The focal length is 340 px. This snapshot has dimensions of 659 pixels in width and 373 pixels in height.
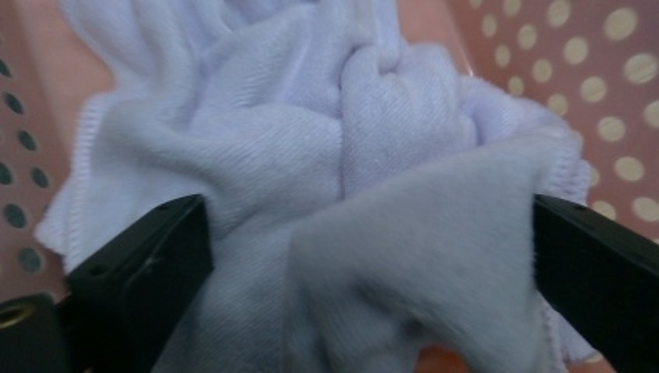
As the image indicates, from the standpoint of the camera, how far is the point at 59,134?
14.7cm

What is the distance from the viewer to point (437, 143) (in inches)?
4.23

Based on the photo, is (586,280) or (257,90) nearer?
(586,280)

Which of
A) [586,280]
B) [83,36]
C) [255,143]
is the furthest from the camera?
[83,36]

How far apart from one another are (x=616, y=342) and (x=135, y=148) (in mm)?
122

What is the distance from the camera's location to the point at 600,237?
0.067 metres

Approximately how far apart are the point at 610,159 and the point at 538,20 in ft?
0.194

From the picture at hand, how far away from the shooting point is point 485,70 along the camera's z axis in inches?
6.35

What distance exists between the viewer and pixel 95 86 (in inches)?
6.04

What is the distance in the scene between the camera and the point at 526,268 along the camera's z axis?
81 mm

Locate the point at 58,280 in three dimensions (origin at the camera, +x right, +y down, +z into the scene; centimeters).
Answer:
(-8.2, 2.8, 10.1)

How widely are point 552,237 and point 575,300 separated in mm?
14

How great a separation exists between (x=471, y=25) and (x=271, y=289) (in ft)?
0.494

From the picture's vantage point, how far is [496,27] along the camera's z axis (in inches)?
5.79

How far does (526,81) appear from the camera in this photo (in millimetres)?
142

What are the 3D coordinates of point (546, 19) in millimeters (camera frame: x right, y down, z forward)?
(82, -63, 126)

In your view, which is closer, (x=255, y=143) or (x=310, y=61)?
(x=255, y=143)
